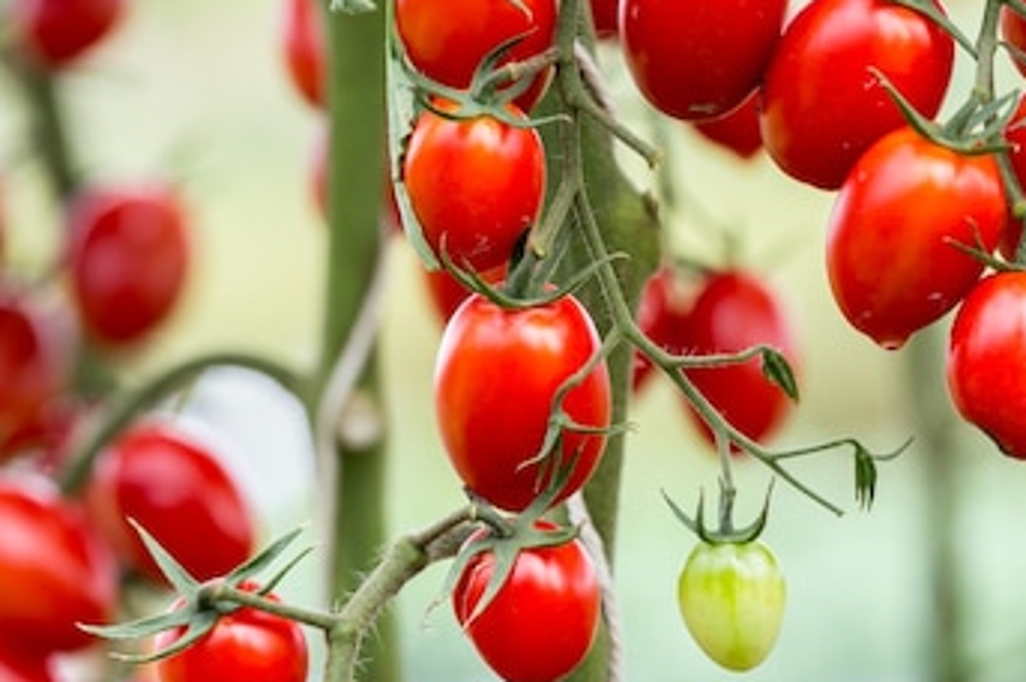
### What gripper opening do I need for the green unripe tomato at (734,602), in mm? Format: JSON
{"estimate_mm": 17}

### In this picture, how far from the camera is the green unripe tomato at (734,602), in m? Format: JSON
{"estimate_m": 0.599}

